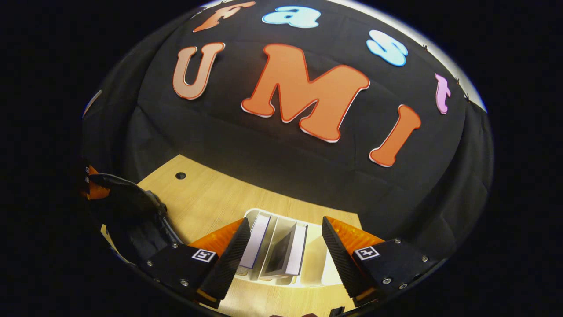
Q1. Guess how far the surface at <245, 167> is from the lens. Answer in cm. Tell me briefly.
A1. 63.7 centimeters.

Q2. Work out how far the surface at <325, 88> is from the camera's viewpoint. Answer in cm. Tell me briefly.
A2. Estimated at 39.1 centimeters.

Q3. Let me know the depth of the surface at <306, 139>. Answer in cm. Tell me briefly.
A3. Around 51.3 centimeters.

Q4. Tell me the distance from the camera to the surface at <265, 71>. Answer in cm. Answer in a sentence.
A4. It's roughly 38.3 centimeters from the lens.

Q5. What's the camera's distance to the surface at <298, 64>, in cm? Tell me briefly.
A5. 35.6 centimeters from the camera.

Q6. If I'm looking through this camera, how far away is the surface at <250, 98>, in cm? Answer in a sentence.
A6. I'd say 44.5 centimeters.

